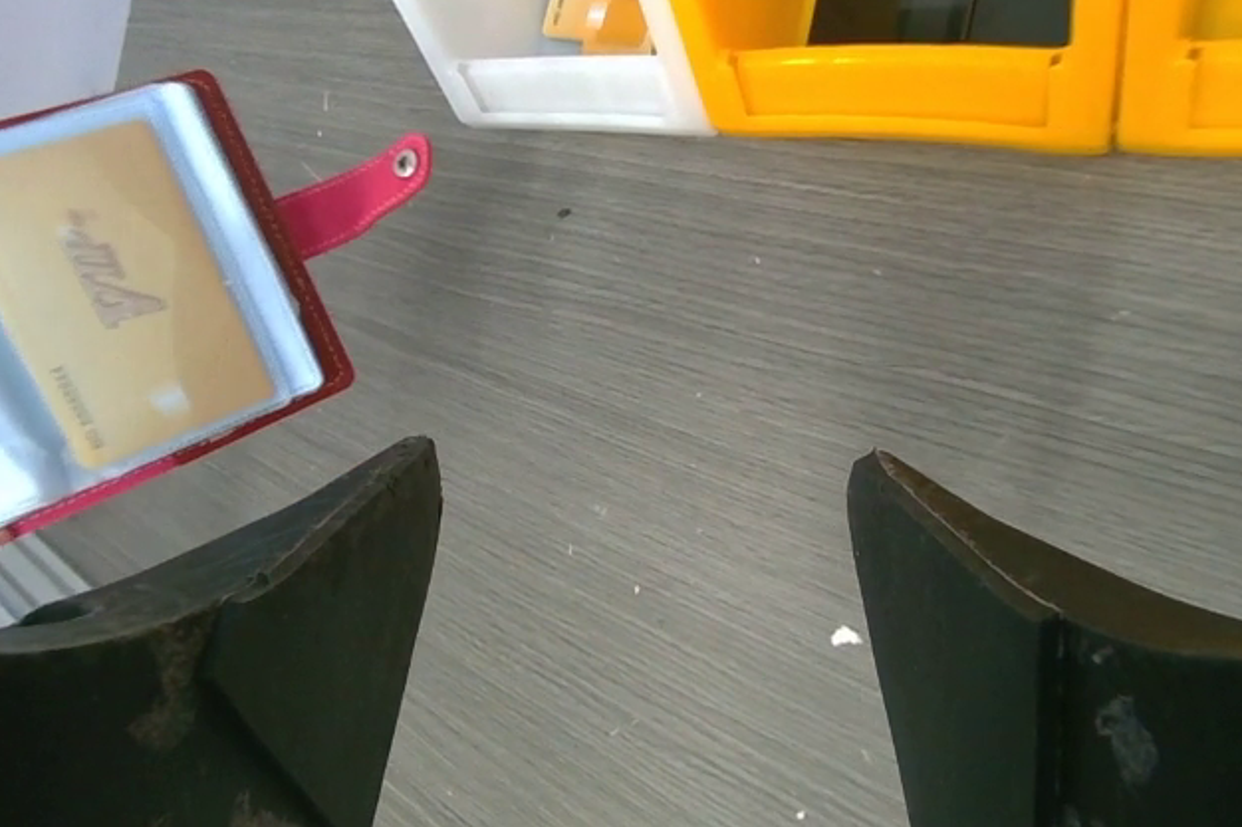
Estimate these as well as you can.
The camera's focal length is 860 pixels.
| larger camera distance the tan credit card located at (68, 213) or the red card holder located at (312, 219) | The red card holder. |
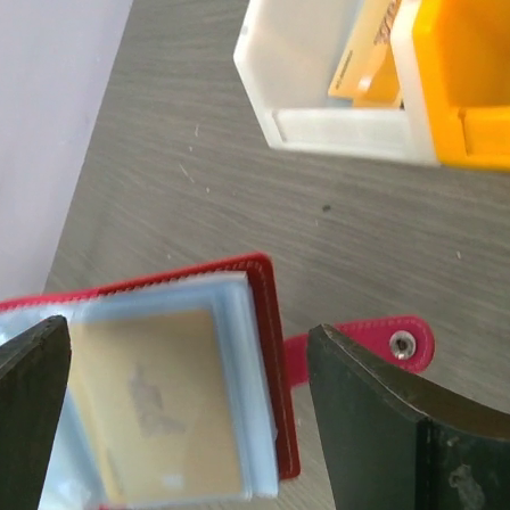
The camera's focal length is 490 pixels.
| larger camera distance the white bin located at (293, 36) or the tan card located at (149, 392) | The white bin. |
